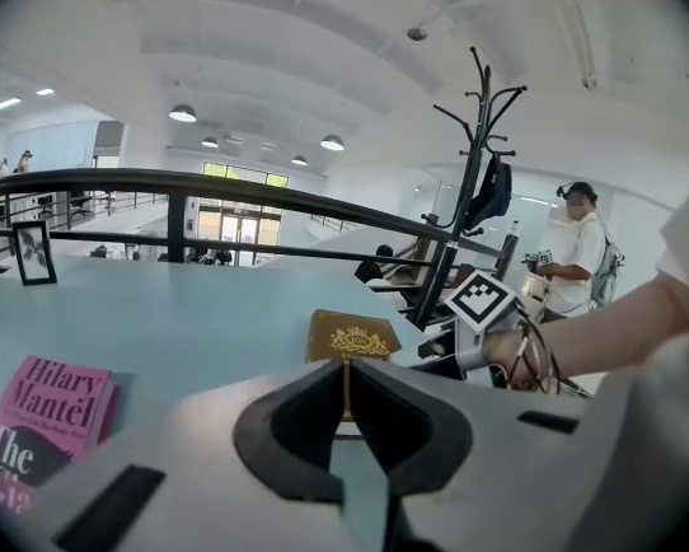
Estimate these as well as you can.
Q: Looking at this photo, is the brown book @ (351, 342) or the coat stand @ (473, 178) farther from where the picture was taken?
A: The coat stand, it's more distant.
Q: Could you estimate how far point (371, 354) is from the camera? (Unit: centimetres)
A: 29.3cm.
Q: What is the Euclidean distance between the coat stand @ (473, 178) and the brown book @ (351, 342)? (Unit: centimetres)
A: Somewhere around 68.5cm.
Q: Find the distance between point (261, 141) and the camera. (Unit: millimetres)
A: Maybe 4852mm.
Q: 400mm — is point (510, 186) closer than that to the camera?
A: No.
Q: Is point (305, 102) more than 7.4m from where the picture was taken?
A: No.
